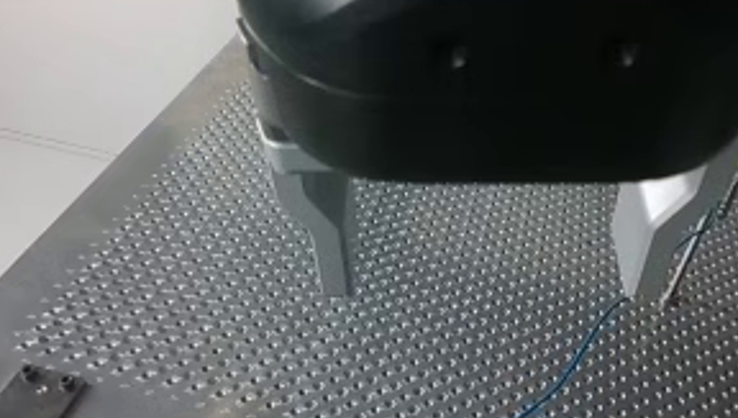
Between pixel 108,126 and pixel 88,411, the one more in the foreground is pixel 88,411.
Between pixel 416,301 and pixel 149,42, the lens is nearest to pixel 416,301.
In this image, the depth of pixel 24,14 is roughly 71.4 inches.
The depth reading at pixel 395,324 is 27.5 inches.
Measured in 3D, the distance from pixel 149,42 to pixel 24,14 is 11.5 inches.
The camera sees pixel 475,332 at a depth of 27.5 inches.
